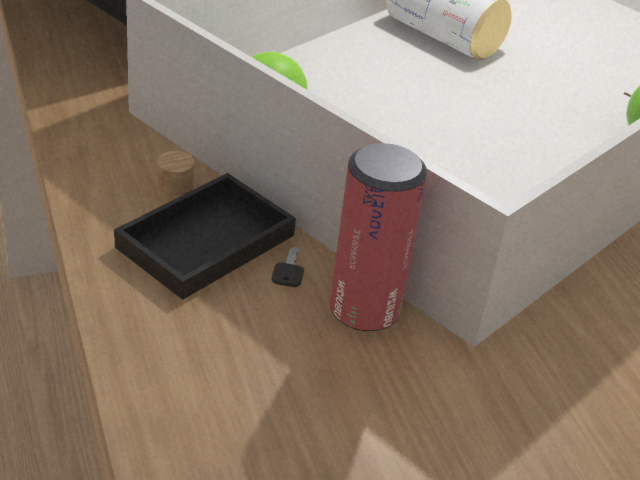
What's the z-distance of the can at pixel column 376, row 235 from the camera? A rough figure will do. 0.71 meters
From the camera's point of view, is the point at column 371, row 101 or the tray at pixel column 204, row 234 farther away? the point at column 371, row 101
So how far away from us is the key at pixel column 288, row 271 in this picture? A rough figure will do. 0.81 meters
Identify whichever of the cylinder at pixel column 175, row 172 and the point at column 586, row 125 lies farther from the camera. the point at column 586, row 125
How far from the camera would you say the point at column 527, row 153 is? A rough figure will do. 0.97 meters
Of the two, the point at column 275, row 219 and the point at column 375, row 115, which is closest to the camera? the point at column 275, row 219
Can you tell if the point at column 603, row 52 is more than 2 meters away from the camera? no
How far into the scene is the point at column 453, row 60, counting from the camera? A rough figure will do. 1.10 meters
